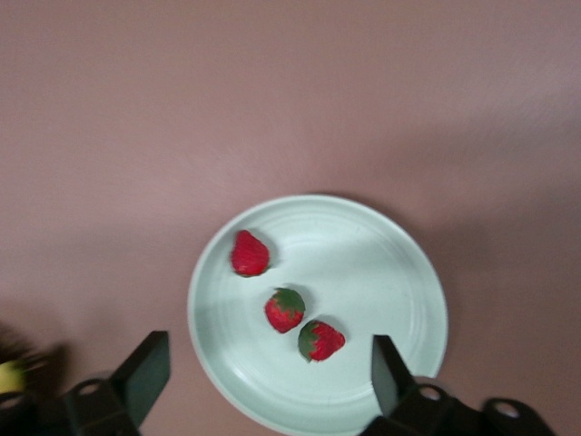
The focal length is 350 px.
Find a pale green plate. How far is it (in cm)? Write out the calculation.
Position in the image: (399, 272)
Endpoints: (217, 387), (411, 238)
Size in pixels = √((411 − 217)² + (387 − 238)²) = 245 px
Actual size ≈ 19.9 cm
Distance = focal length × actual size / size in pixels = 350 × 19.9 / 245 = 28.4 cm
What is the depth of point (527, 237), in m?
0.258
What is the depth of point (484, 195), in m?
0.259
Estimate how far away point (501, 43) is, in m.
0.242
